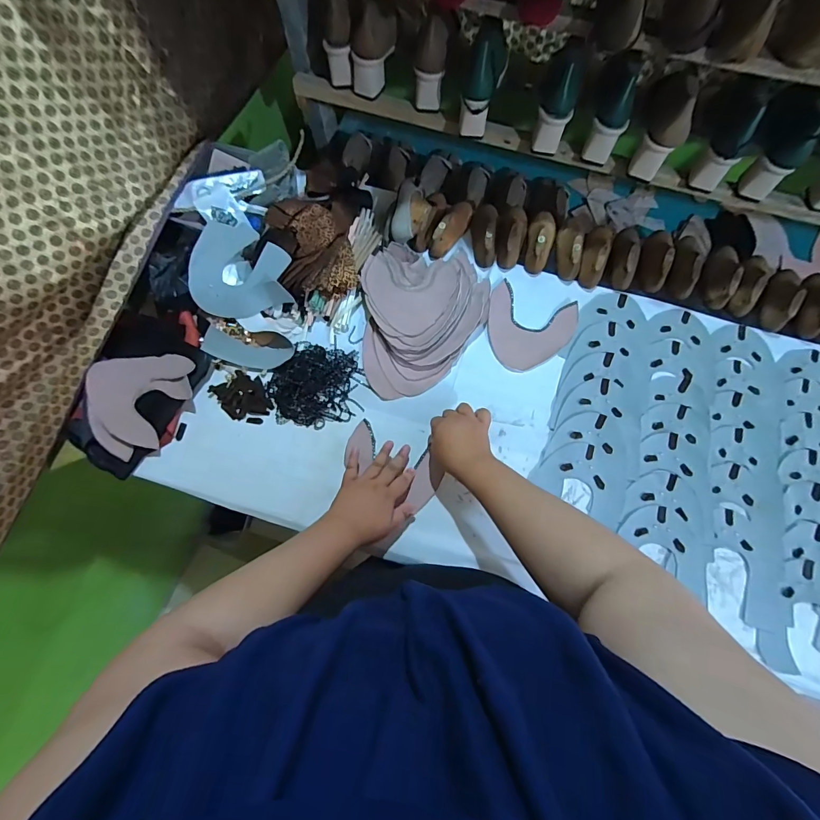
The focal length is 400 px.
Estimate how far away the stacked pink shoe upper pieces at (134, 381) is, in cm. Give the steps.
Opposite edges: (84, 394), (192, 394)
Real size ≈ 18.4 cm
Apparent size = 192 − 84 = 108 px
Distance = focal length × real size / apparent size = 400 × 18.4 / 108 = 68.1 cm
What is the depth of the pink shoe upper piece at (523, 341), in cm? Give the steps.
Opposite edges: (508, 281), (508, 369)
Real size ≈ 16.3 cm
Apparent size = 369 − 281 = 88 px
Distance = focal length × real size / apparent size = 400 × 16.3 / 88 = 74.1 cm
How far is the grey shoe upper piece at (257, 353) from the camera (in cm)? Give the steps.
Opposite edges: (200, 345), (293, 353)
Real size ≈ 16.6 cm
Apparent size = √((293 − 200)² + (353 − 345)²) = 93 px
Distance = focal length × real size / apparent size = 400 × 16.6 / 93 = 71.4 cm
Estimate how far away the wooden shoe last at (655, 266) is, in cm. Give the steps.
Opposite edges: (662, 231), (649, 294)
Real size ≈ 12.2 cm
Apparent size = √((662 − 649)² + (294 − 231)²) = 64 px
Distance = focal length × real size / apparent size = 400 × 12.2 / 64 = 76.2 cm
